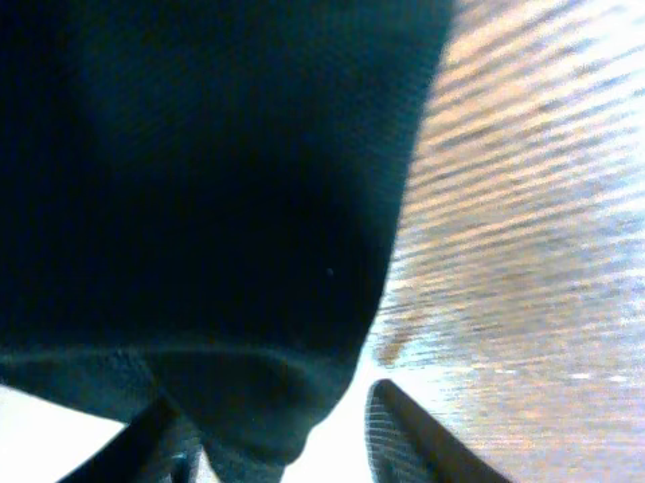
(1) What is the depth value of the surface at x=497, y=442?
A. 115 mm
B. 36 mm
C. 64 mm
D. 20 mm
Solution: A
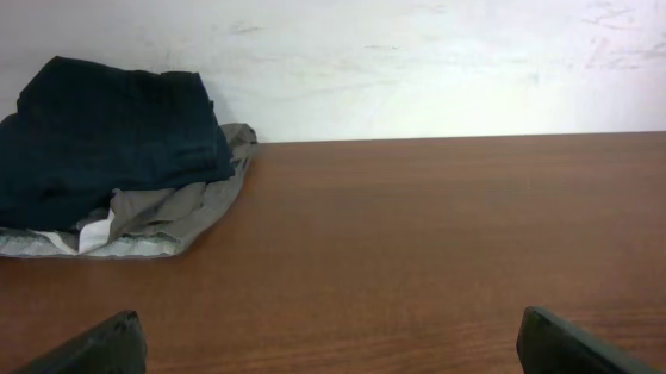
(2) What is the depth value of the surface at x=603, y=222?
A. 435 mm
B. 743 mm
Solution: A
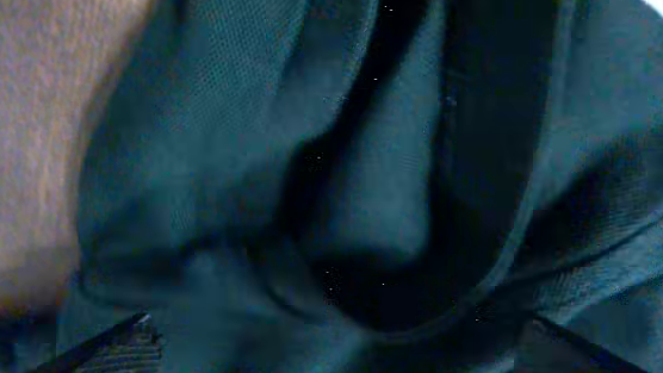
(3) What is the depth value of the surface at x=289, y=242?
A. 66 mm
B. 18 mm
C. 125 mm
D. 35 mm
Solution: C
